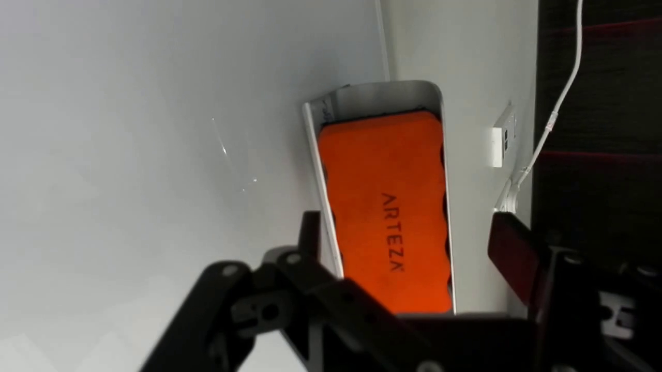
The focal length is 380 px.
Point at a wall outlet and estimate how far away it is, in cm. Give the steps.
Pixel: (504, 129)
Opposite edges: (503, 111), (503, 163)
Size in the image = 163 - 111 = 52 px
Actual size ~ 8.8 cm
Distance from the camera = focal length * actual size / size in the image = 380 * 8.8 / 52 = 64.3 cm
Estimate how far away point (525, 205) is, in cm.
100.6
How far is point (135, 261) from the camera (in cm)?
13.1
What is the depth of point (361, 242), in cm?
19.2
